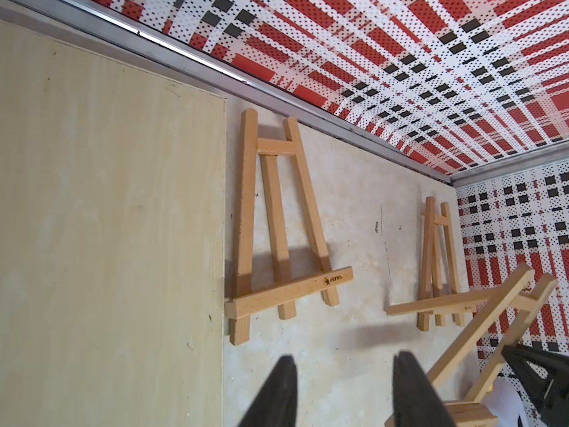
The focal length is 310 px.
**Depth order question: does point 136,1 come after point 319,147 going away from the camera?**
no

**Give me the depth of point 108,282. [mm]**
335 millimetres

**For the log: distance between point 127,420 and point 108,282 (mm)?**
119 millimetres

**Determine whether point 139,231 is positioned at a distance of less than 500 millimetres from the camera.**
yes

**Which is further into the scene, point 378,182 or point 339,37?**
point 378,182

